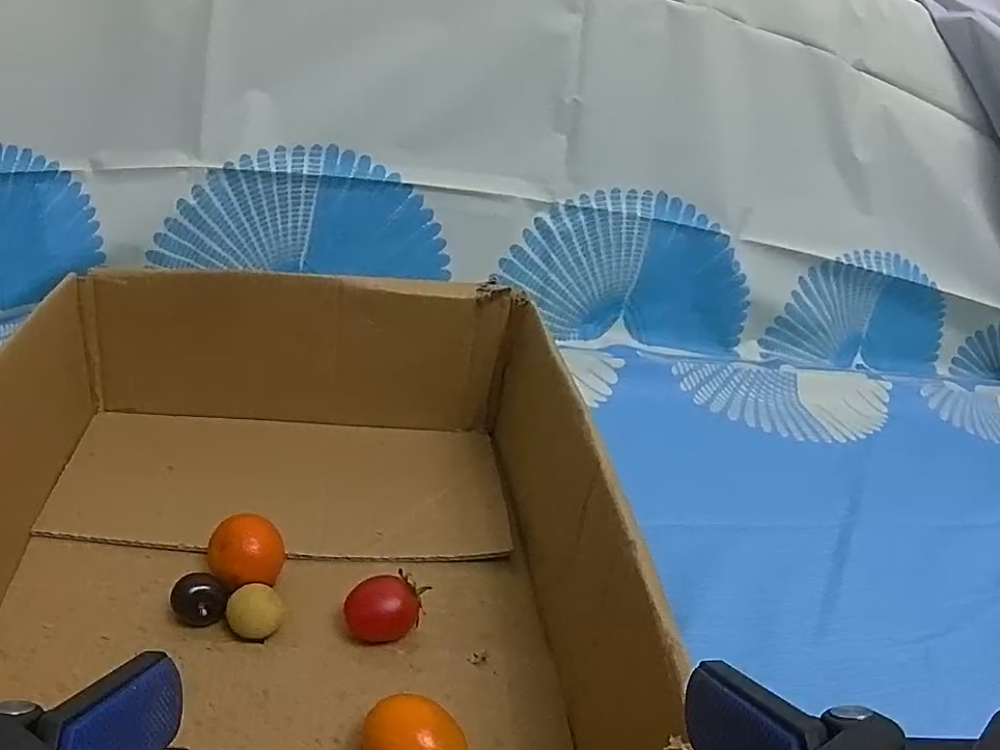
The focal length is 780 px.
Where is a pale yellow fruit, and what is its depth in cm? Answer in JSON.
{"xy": [253, 611], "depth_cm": 34.4}
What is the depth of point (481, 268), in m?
0.674
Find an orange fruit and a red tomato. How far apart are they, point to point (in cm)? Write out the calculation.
Orange fruit: pixel (413, 732), depth ≈ 27.4 cm
Red tomato: pixel (380, 608), depth ≈ 34.7 cm
Gap across the image ≈ 3.9 cm
Depth gap = 34.7 - 27.4 = 7.3 cm
Total distance = √(gap across the image² + depth gap²) = √(3.9² + 7.3²) = 8.3 cm
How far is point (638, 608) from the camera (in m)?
0.249
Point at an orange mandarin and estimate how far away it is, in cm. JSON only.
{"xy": [245, 550], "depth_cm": 36.0}
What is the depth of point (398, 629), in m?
0.350
